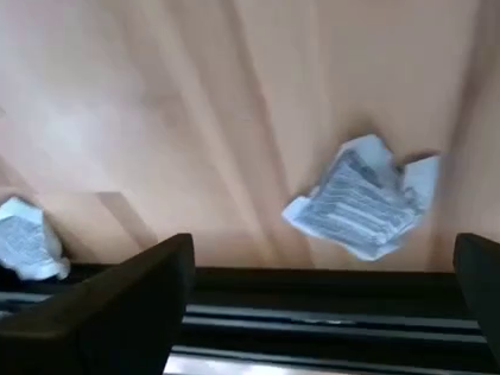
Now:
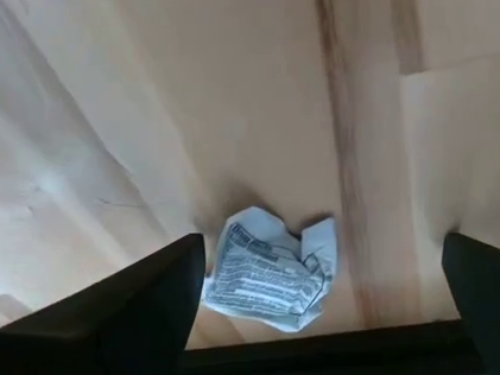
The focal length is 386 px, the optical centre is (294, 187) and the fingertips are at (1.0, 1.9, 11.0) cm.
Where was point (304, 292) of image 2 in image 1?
[392, 223]
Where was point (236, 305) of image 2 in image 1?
[325, 228]
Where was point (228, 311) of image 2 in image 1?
[315, 232]
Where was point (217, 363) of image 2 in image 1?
[280, 282]
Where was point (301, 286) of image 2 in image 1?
[391, 217]
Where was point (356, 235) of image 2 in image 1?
[454, 176]
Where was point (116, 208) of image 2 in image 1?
[243, 122]
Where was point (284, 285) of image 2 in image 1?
[375, 214]
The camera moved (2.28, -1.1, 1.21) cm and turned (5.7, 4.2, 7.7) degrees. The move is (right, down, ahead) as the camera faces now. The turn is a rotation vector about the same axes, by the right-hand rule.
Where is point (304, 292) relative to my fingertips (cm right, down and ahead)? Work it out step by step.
In image 1: (392, 223)
Lens distortion: small
Without the rotation = (392, 223) rotated by (-5.7, -4.2, -7.7) degrees = (370, 250)
Parallax in x = 370 − 304 = 66 px
Pixels from centre = 370 − 294 = 76 px
Depth = (focal length × move right − pixels from centre × move ahead) / parallax = (386 × 2.28 − 76 × 1.21) / 66 = (880.08 − 91.96) / 66 = 788.12 / 66 = 11.9 cm
Right of the camera = (x − centre x) × depth / focal length = (304 − 294) × 11.9 / 386 = 0.3 cm
Down from the camera = (y − centre y) × depth / focal length = (292 − 187) × 11.9 / 386 = 3.2 cm
Offset = (right, down, depth) − fingertips = (0.3, 3.2, 11.9) − (1.0, 1.9, 11.0) = (-0.7, 1.3, 0.9) cm
Between the fingers? maybe
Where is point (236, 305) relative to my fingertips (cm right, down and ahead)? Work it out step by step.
In image 1: (325, 228)
Lens distortion: small
Without the rotation = (325, 228) rotated by (-5.7, -4.2, -7.7) degrees = (305, 264)
Parallax in x = 305 − 236 = 69 px
Pixels from centre = 305 − 294 = 11 px
Depth = (focal length × move right − pixels from centre × move ahead) / parallax = (386 × 2.28 − 11 × 1.21) / 69 = (880.08 − 13.31) / 69 = 866.77 / 69 = 12.6 cm
Right of the camera = (x − centre x) × depth / focal length = (236 − 294) × 12.6 / 386 = -1.9 cm
Down from the camera = (y − centre y) × depth / focal length = (305 − 187) × 12.6 / 386 = 3.9 cm
Offset = (right, down, depth) − fingertips = (-1.9, 3.9, 12.6) − (1.0, 1.9, 11.0) = (-2.9, 2.0, 1.6) cm
Between the fingers? no
